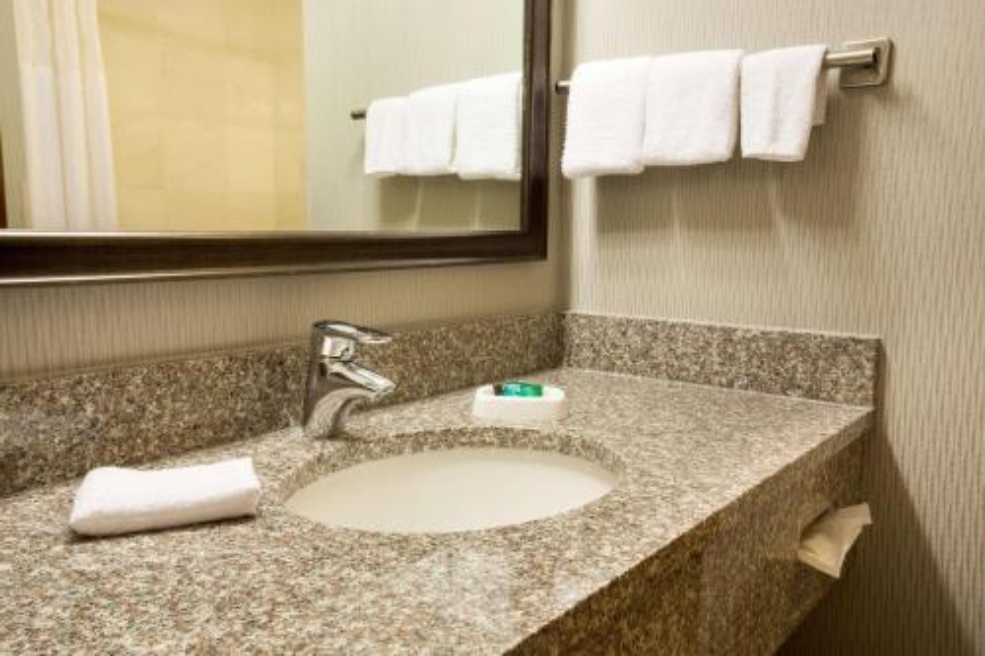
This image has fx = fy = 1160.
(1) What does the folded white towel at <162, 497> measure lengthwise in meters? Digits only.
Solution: 0.17
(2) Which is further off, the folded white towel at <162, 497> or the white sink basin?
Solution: white sink basin
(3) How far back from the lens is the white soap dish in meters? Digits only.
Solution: 1.37
